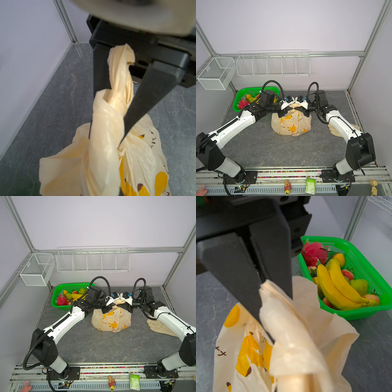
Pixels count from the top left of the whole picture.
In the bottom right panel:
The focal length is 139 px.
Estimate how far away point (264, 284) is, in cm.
7.7
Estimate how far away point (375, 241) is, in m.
0.59
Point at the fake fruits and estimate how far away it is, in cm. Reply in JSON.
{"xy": [337, 282], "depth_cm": 39.8}
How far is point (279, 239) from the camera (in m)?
0.07
